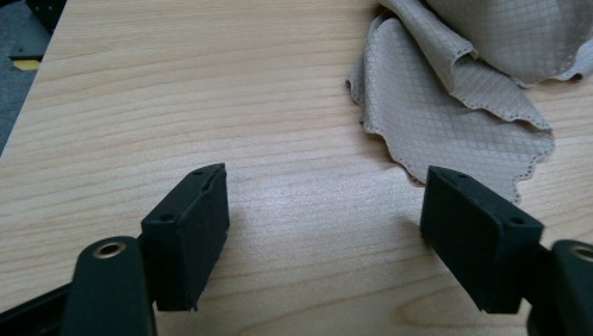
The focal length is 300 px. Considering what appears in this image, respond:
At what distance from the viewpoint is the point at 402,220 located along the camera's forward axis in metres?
0.11

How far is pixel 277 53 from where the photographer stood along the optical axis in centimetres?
14.9

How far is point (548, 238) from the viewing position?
10.4cm

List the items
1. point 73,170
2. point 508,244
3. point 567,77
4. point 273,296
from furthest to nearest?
point 567,77
point 73,170
point 273,296
point 508,244

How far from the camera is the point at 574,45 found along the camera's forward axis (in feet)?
0.36

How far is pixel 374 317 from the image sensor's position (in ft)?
0.30

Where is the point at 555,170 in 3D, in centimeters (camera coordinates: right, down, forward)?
(10.1, 0.1, 11.8)

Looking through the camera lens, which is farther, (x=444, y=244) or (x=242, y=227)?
(x=242, y=227)

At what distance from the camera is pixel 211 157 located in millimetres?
119

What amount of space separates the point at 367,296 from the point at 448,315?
0.03m

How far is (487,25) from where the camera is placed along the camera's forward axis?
111 millimetres

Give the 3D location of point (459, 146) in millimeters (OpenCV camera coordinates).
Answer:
(66, -9, 122)

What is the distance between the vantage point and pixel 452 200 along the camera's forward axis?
7.7cm

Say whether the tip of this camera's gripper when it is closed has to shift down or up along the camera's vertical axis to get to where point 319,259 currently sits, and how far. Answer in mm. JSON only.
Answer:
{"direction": "down", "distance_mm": 23}

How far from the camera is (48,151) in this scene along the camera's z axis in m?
0.12

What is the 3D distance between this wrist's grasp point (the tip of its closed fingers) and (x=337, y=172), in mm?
9

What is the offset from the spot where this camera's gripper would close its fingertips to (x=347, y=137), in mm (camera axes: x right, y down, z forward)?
(11, -20, 11)

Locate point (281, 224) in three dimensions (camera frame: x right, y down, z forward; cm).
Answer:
(-0.5, 2.0, 10.6)

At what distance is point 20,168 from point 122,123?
1.54 inches

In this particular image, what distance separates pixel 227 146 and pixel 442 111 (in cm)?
9.0

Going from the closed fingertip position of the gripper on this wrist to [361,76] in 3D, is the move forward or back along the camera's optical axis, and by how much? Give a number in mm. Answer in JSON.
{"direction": "forward", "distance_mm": 20}

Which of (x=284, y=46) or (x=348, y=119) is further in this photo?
(x=284, y=46)

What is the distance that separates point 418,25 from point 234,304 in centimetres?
12.2

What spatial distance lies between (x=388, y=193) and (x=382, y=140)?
0.02 metres

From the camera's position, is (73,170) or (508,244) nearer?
(508,244)

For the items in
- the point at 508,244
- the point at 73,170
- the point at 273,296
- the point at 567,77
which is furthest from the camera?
the point at 567,77

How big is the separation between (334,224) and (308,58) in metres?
0.09
